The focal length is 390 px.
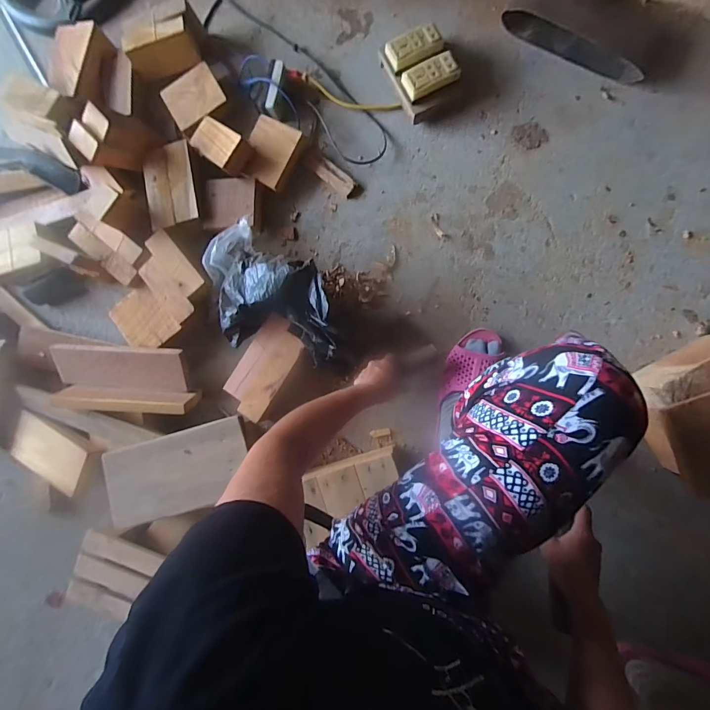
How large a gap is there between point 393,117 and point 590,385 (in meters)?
0.728

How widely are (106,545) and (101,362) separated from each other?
0.350 meters

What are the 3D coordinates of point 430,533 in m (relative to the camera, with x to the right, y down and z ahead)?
(0.071, 0.167, 0.364)

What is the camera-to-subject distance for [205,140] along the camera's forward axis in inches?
31.51

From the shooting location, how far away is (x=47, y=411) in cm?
76.8

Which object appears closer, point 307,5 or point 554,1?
point 554,1

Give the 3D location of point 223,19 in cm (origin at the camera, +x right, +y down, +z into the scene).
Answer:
(-29.7, -75.6, 87.5)

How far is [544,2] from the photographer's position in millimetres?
713

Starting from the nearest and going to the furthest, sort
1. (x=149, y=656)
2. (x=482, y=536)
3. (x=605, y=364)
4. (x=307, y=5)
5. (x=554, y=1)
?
(x=149, y=656), (x=605, y=364), (x=482, y=536), (x=554, y=1), (x=307, y=5)

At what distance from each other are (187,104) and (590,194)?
82.9 centimetres

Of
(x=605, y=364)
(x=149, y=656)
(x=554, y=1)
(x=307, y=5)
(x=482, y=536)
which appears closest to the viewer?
(x=149, y=656)

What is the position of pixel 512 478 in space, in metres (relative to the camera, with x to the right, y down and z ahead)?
(0.126, 0.099, 0.310)

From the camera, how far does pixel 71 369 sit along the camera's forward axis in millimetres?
827

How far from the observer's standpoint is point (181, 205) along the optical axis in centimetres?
79.0

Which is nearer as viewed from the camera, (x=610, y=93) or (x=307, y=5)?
(x=610, y=93)

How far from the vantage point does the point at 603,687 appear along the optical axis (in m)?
0.401

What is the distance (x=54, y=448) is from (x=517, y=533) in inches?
35.78

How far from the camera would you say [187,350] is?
78.8 cm

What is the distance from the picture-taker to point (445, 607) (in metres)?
0.383

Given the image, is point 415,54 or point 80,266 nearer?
point 415,54

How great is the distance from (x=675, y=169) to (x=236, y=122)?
84.7 centimetres

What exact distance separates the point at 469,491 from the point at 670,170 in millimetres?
773

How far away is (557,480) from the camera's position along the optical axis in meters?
0.298
